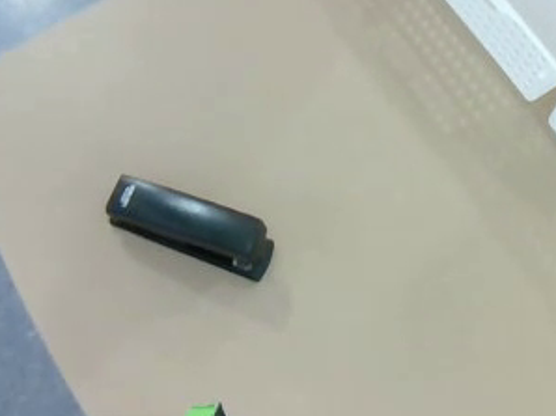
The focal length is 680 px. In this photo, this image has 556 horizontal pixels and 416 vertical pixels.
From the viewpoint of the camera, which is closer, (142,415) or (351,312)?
(142,415)

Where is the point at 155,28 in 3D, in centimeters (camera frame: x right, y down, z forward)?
(-10.5, -15.0, 55.4)

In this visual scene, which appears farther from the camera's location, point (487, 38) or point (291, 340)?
point (487, 38)

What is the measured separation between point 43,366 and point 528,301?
1119 millimetres

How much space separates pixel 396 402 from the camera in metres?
0.46

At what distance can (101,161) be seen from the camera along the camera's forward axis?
514mm

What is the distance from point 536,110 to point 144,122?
12.82 inches

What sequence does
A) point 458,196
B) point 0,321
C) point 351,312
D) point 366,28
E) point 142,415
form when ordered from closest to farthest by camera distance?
point 142,415
point 351,312
point 458,196
point 366,28
point 0,321

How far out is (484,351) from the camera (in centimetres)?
47.7

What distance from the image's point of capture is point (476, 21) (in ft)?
1.79

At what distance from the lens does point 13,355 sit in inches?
52.78

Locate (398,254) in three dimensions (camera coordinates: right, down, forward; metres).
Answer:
(0.089, 0.035, 0.499)

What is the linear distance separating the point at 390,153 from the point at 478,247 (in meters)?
0.10

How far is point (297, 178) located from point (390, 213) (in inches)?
2.99

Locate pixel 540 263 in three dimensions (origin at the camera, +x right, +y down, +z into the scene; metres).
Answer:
(0.204, 0.044, 0.500)

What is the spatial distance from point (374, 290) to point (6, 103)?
1.089 ft

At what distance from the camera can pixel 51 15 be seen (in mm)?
1617

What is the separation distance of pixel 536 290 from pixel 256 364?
0.22m

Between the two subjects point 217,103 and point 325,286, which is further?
point 217,103

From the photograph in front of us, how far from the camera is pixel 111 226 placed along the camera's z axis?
49.7 cm

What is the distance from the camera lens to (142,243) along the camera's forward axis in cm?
49.4

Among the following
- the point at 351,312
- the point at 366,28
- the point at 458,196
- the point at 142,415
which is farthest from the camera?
the point at 366,28

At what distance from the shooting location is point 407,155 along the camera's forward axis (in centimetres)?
52.5
